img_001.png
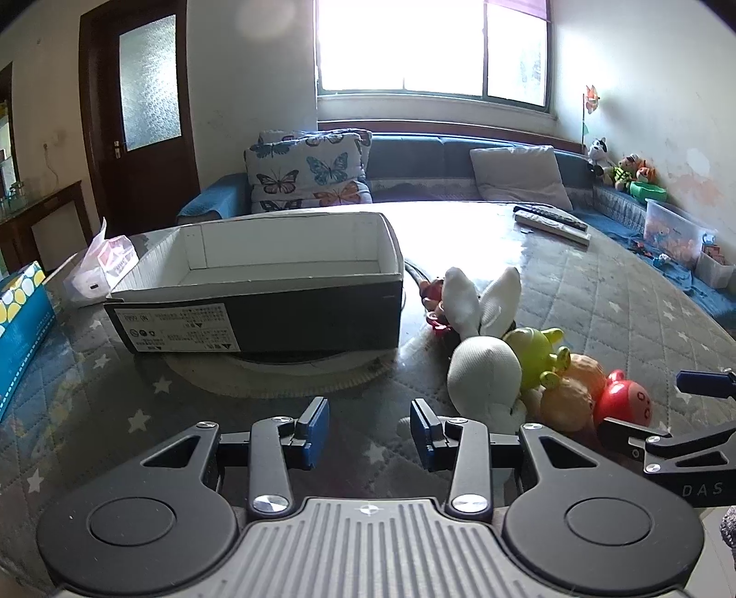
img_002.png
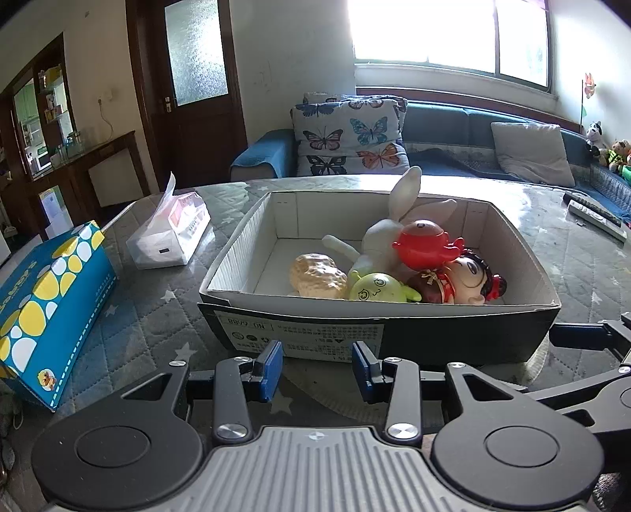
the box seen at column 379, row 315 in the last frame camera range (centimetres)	18
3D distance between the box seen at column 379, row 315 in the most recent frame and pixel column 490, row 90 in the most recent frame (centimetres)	279
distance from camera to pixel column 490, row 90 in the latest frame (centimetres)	185
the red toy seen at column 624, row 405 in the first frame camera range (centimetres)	18
